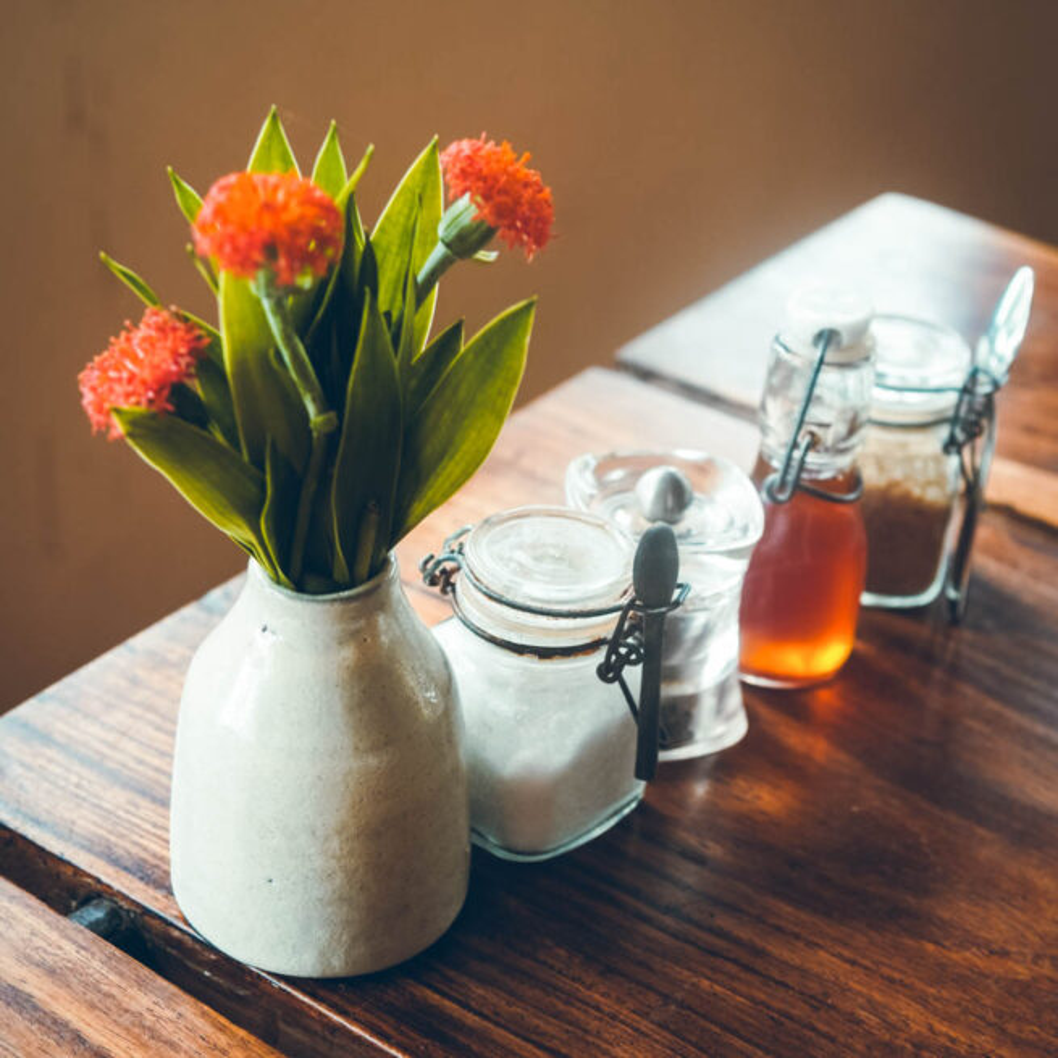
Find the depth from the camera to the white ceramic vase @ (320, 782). 0.753 meters
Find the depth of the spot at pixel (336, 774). 0.753 meters
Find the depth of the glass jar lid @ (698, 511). 0.898 meters
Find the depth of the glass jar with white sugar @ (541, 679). 0.827 meters
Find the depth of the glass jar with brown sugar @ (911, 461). 1.009 meters
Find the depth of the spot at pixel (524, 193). 0.711 meters
